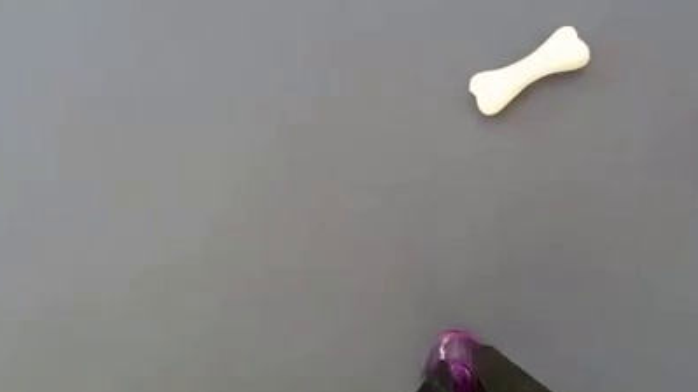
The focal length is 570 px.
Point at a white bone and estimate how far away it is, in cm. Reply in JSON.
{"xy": [529, 72], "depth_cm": 11.7}
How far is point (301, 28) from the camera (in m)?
0.13
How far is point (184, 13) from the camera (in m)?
0.14
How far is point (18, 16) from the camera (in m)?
0.14
